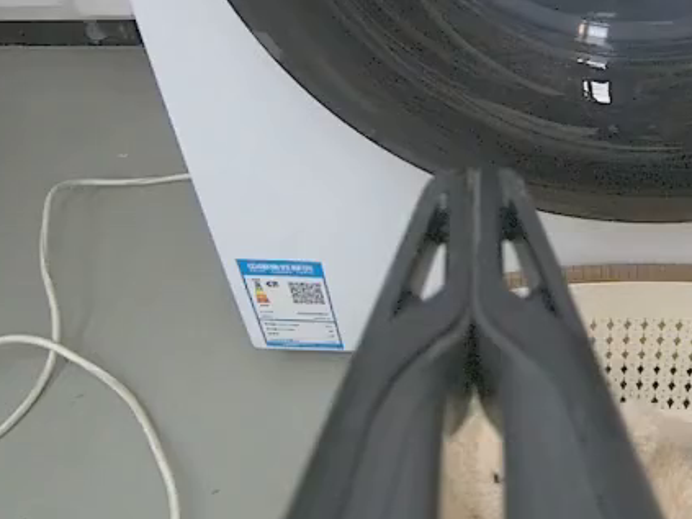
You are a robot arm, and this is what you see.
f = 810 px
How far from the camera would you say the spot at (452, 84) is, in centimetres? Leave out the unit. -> 44.6
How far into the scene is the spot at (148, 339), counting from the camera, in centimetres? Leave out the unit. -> 80.7
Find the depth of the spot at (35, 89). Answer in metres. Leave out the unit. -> 1.179
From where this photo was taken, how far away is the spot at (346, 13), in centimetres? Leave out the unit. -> 43.0
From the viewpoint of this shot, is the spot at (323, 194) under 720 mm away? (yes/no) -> Yes
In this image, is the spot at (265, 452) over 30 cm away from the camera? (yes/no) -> Yes
